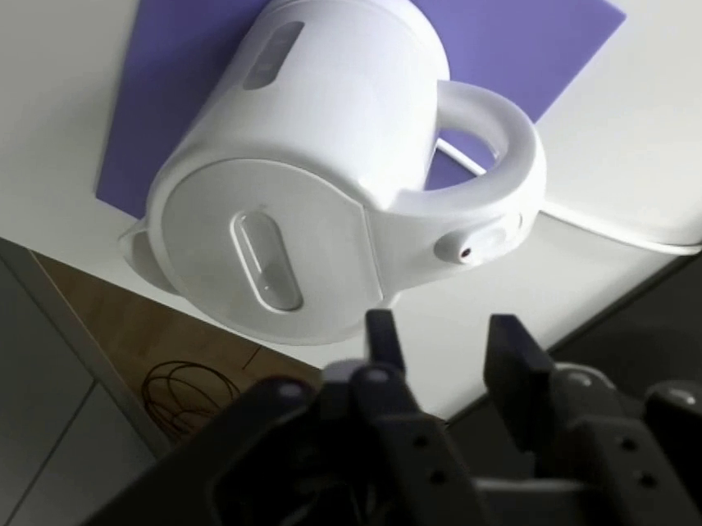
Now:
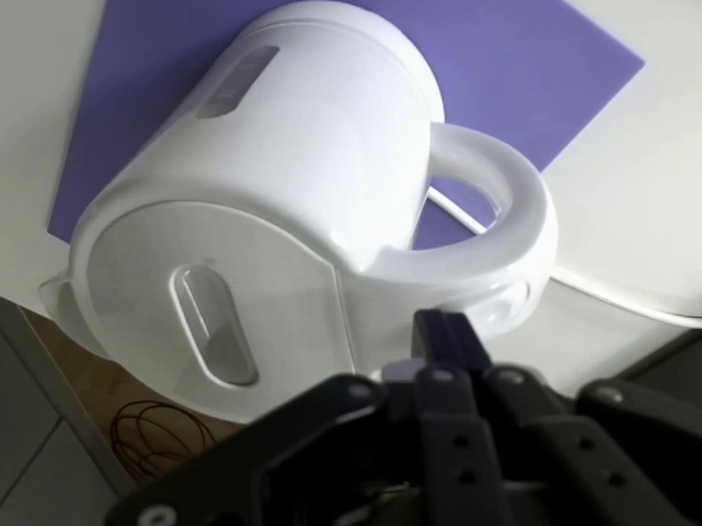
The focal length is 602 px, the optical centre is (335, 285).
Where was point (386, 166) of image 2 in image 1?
[400, 122]
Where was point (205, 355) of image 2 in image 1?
[258, 286]
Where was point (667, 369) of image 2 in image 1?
[657, 294]
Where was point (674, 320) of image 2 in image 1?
[660, 248]
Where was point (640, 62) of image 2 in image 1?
[622, 15]
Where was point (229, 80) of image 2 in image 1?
[264, 55]
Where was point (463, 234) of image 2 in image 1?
[466, 176]
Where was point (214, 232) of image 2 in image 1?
[266, 182]
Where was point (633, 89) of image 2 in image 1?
[618, 40]
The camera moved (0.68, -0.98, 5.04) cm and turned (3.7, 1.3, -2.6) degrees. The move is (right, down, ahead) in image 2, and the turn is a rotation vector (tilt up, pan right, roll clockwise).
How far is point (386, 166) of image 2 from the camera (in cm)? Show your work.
Match in image 1: (400, 122)
Lens distortion: small
With the camera's turn undone = (400, 122) rotated by (-3.7, -1.3, 2.6) degrees = (392, 166)
Shift in x = 392 − 386 = 6 px, too small to triangulate
Depth by eye ≈ 23.6 cm
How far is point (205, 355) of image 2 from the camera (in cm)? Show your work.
Match in image 1: (258, 286)
Lens distortion: small
With the camera's turn undone = (258, 286) rotated by (-3.7, -1.3, 2.6) degrees = (243, 321)
Shift in x = 243 − 205 = 38 px
Pixels from centre = 243 − 335 = -92 px
Depth = (focal length × move right − pixels from centre × move ahead) / shift = (602 × 0.68 − (-92) × 5.04) / 38 = (409.36 − (-463.68)) / 38 = 873.04 / 38 = 23.0 cm
